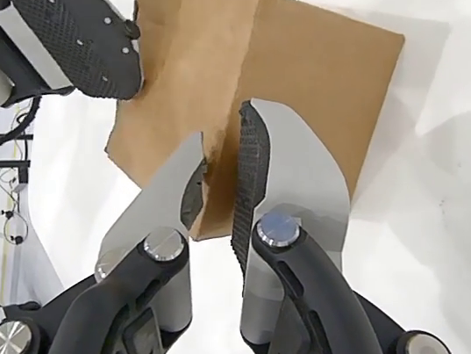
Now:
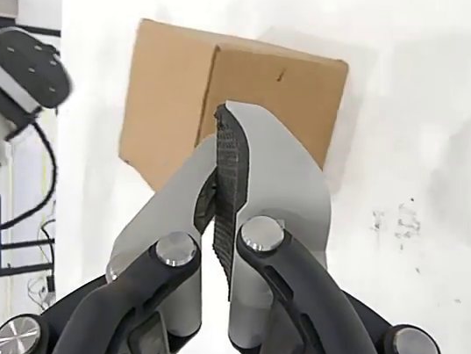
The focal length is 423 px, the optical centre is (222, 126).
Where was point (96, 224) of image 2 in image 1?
[80, 142]
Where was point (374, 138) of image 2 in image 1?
out of view
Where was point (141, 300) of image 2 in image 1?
on the gripper
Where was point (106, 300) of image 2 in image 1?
on the gripper
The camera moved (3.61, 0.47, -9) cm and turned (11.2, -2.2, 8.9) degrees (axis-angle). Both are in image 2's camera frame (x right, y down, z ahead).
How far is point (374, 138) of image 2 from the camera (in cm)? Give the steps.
Same point in image 1: out of view, so can't triangulate
Estimated depth: about 20.1 cm
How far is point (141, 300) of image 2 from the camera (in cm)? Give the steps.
Same point in image 1: it moves with the camera, so can't triangulate
Estimated depth: about 7.2 cm
